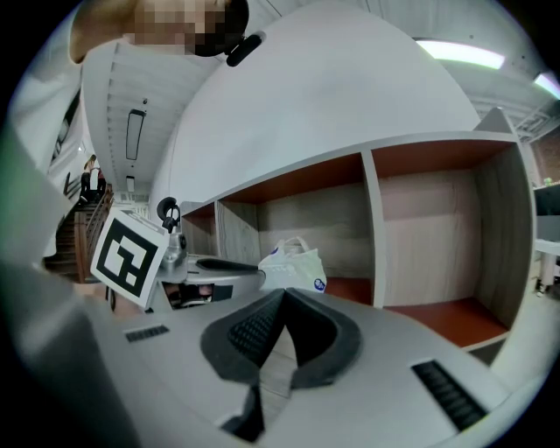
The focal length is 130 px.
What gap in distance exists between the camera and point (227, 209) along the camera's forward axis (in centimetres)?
30.9

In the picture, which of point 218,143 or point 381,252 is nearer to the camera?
point 381,252

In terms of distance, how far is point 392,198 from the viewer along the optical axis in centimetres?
20.7

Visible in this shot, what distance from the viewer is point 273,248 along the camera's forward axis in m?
0.365

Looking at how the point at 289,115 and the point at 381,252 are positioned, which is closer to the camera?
the point at 381,252

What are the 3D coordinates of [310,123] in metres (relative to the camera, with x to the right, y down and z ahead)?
(0.072, -0.261, 0.295)

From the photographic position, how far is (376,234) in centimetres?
12.3

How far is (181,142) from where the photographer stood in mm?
976

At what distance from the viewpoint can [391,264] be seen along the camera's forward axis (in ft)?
0.680

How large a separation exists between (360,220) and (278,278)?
0.193m

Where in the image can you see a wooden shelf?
(367,227)

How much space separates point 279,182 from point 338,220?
14.7 cm

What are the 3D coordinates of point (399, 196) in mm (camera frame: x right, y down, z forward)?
(220, -51, 200)

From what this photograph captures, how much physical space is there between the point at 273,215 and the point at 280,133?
0.246m

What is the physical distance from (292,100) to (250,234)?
0.433 m

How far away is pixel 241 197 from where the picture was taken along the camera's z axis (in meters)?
0.292

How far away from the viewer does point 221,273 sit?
0.453 feet

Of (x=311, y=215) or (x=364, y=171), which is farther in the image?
(x=311, y=215)
